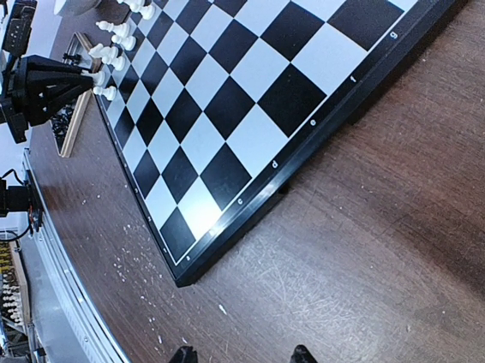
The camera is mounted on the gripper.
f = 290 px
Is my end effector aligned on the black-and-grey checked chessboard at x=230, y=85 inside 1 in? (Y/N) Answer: N.
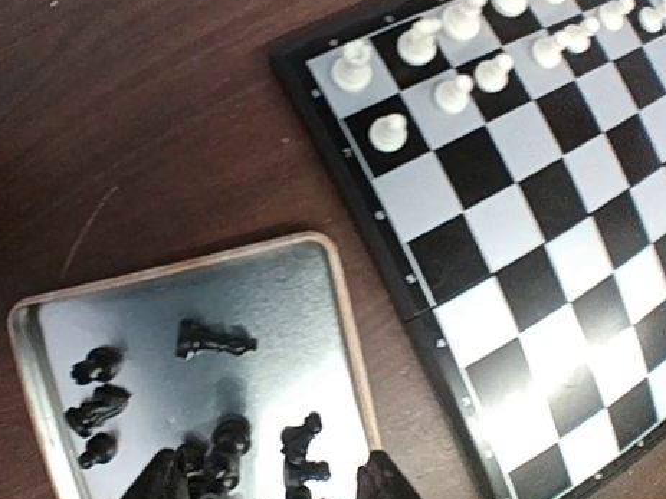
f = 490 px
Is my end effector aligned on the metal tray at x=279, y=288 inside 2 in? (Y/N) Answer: Y.
